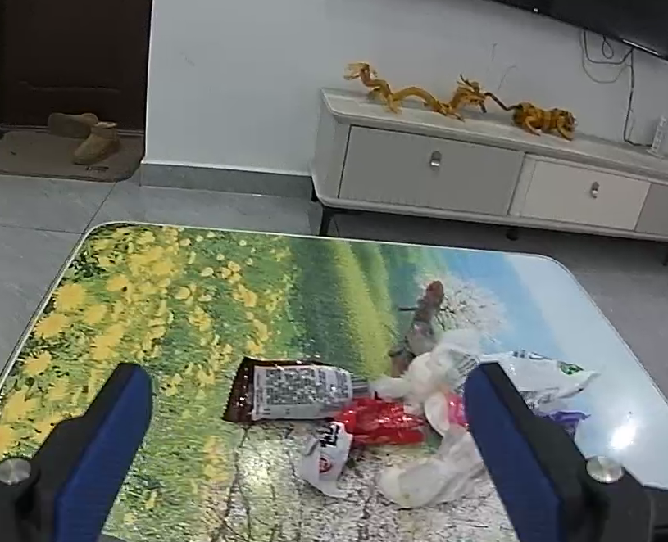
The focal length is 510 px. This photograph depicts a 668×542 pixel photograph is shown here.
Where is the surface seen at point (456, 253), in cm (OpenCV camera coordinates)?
(14.8, -2.0, 59.8)

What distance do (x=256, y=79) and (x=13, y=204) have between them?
927 millimetres

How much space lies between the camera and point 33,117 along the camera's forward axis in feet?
6.731

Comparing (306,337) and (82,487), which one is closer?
(82,487)

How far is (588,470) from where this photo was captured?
7.3 cm

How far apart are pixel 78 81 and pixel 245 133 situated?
3.374 feet

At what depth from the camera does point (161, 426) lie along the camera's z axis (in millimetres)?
319

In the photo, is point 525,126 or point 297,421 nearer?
point 297,421

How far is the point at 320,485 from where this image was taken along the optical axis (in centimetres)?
29.5

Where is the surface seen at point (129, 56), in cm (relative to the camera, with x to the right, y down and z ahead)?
(-90.9, -95.3, 197.4)

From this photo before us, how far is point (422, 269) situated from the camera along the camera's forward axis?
1.823 feet

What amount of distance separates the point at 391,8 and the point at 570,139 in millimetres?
796

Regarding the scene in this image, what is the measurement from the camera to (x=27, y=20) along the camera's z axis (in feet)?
5.928

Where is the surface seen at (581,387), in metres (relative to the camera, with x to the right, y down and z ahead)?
(0.182, 0.088, 0.332)

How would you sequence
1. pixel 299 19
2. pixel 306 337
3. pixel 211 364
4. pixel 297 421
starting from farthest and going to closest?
pixel 299 19 > pixel 306 337 > pixel 211 364 > pixel 297 421

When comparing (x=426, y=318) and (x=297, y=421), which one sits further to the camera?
(x=426, y=318)

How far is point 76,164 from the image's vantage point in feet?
5.724

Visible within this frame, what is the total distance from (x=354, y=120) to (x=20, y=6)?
1.751m

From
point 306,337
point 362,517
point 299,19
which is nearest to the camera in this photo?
point 362,517

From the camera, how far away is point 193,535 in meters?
0.254

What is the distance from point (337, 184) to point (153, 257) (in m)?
1.029

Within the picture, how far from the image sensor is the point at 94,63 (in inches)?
77.57

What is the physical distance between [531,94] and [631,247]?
0.837m
